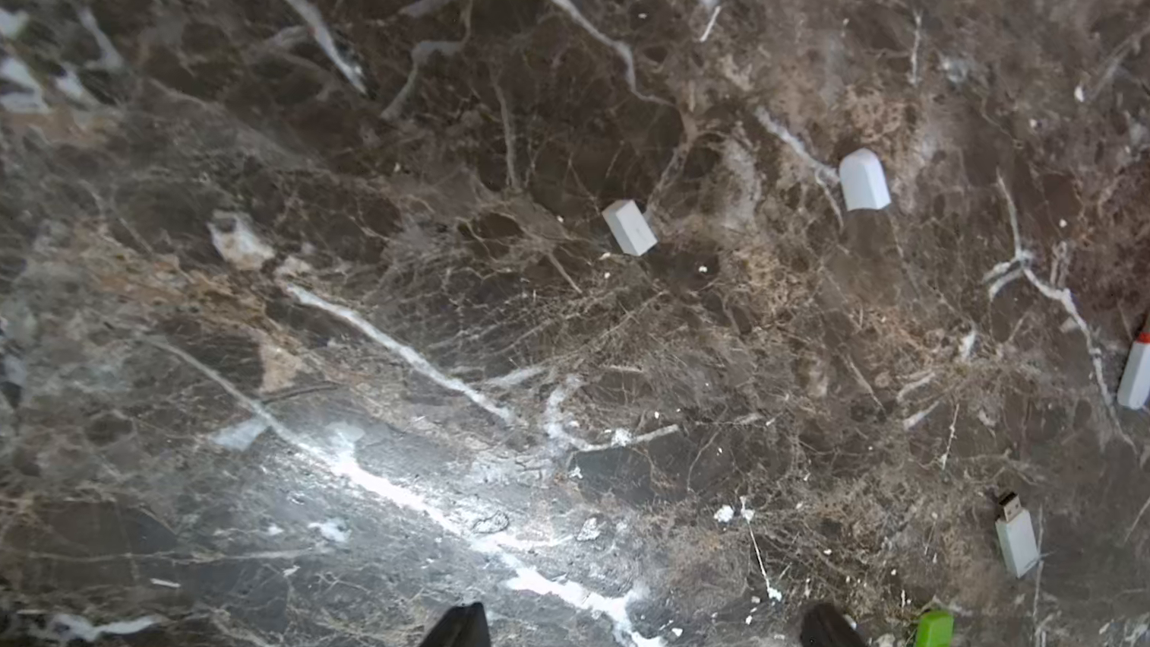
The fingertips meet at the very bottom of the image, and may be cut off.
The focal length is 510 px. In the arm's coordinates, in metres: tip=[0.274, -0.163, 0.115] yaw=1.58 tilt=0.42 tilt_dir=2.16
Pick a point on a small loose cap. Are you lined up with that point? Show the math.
Small loose cap: pixel (627, 229)
Spot straight below the gripper: (541, 420)
Gap right in the picture ≈ 0.029 m
Gap up in the picture ≈ 0.066 m
Picture right, in the arm's axes = (cos(yaw), sin(yaw)) = (cos(1.58), sin(1.58)) = (-0.009, 1.000)
Picture up, in the arm's axes = (-sin(yaw), cos(yaw)) = (-1.000, -0.009)
Move = gap right × picture right + gap up × picture up = 0.029 × (-0.009, 1.000) + 0.066 × (-1.000, -0.009) = (-0.066, 0.028) m
New position = tip + move = (0.274, -0.163) + (-0.066, 0.028) = (0.208, -0.135) m
Distance to move = √((-0.066)² + 0.028²) = 0.072 m
Lined up (within 0.02 m)? 0.072 ≥ 0.02, so no
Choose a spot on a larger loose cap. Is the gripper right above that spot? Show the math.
Larger loose cap: pixel (864, 181)
Spot straight below the gripper: (541, 420)
Gap right in the picture ≈ 0.127 m
Gap up in the picture ≈ 0.081 m
Picture right, in the arm's axes = (cos(yaw), sin(yaw)) = (cos(1.58), sin(1.58)) = (-0.009, 1.000)
Picture up, in the arm's axes = (-sin(yaw), cos(yaw)) = (-1.000, -0.009)
Move = gap right × picture right + gap up × picture up = 0.127 × (-0.009, 1.000) + 0.081 × (-1.000, -0.009) = (-0.082, 0.126) m
New position = tip + move = (0.274, -0.163) + (-0.082, 0.126) = (0.192, -0.037) m
Distance to move = √((-0.082)² + 0.126²) = 0.150 m
Lined up (within 0.02 m)? 0.150 ≥ 0.02, so no
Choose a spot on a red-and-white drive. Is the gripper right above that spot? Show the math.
Red-and-white drive: pixel (1139, 366)
Spot straight below the gripper: (541, 420)
Gap right in the picture ≈ 0.348 m
Gap up in the picture ≈ -0.014 m (as if seen from straight overhead; perspective puts the point's pixel above the landing spot)
Picture right, in the arm's axes = (cos(yaw), sin(yaw)) = (cos(1.58), sin(1.58)) = (-0.009, 1.000)
Picture up, in the arm's axes = (-sin(yaw), cos(yaw)) = (-1.000, -0.009)
Move = gap right × picture right + gap up × picture up = 0.348 × (-0.009, 1.000) + (-0.014) × (-1.000, -0.009) = (0.011, 0.348) m
New position = tip + move = (0.274, -0.163) + (0.011, 0.348) = (0.285, 0.185) m
Distance to move = √(0.011² + 0.348²) = 0.348 m
Lined up (within 0.02 m)? 0.348 ≥ 0.02, so no
